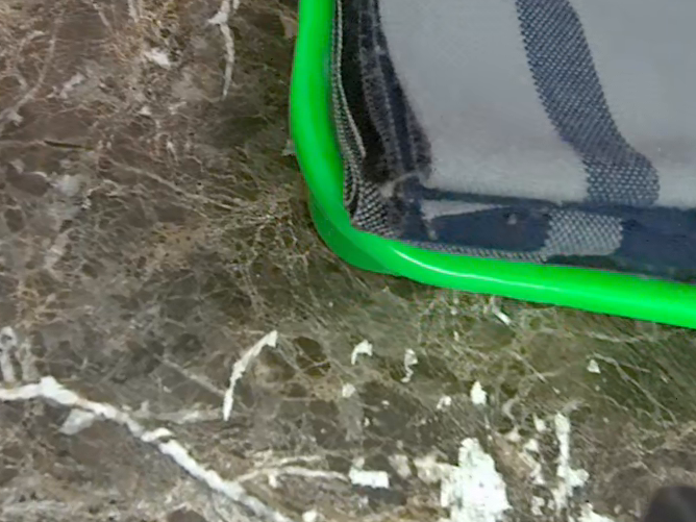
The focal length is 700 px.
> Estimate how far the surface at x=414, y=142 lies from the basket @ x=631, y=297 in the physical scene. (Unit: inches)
Best guess: 4.7 inches.
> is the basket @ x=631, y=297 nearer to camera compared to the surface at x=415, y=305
Yes.
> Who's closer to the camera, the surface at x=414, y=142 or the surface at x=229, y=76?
The closer one is the surface at x=414, y=142.
